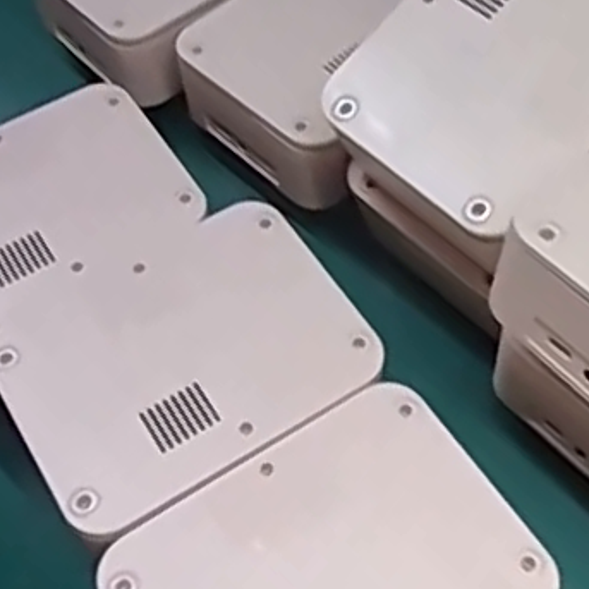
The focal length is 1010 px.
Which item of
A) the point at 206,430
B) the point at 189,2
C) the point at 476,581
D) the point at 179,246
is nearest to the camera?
the point at 476,581

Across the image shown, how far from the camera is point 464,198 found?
342 millimetres

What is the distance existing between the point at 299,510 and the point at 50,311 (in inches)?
5.05

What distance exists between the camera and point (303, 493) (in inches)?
13.68

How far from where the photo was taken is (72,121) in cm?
44.8

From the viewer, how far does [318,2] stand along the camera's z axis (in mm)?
462

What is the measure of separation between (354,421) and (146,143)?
0.158 meters

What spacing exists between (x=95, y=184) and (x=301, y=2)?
128 millimetres

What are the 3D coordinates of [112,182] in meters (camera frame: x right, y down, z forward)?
(-0.076, -0.047, 0.428)

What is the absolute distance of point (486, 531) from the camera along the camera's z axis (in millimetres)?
335

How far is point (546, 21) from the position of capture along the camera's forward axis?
356 mm

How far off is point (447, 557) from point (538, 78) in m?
0.165

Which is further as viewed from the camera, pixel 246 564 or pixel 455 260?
pixel 455 260

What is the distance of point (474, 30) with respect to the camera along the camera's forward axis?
36.4 centimetres

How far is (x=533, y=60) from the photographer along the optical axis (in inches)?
13.80

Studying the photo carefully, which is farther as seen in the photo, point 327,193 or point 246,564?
point 327,193

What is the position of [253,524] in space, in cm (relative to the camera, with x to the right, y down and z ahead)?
(-1.4, 7.7, 34.3)

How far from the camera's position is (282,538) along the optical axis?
34.0 cm

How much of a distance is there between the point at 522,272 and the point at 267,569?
0.127m

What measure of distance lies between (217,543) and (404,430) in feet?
0.246

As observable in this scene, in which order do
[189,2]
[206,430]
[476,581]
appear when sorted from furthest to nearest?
[189,2]
[206,430]
[476,581]

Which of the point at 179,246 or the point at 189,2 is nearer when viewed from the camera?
the point at 179,246

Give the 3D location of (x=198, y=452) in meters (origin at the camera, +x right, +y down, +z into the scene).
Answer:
(-0.033, 0.055, 0.357)
